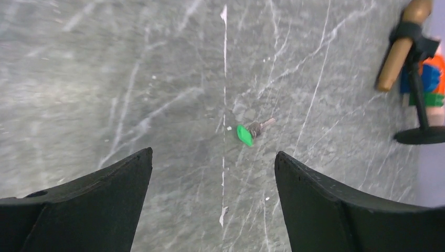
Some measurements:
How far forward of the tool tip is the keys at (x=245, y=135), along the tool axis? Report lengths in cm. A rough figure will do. 12 cm
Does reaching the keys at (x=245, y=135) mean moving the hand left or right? Right
